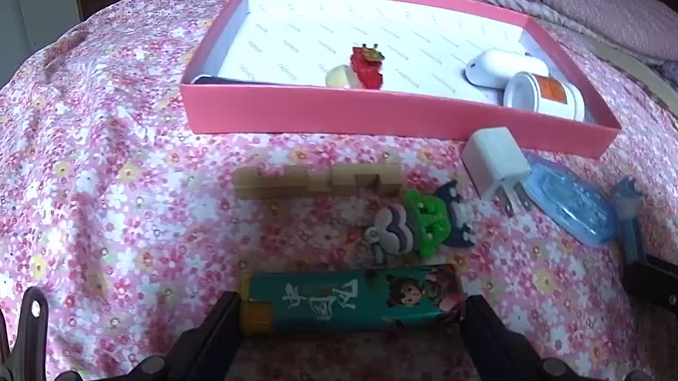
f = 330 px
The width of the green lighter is 2.0 cm.
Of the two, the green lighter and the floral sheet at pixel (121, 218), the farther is the floral sheet.
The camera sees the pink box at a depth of 16.8 cm.
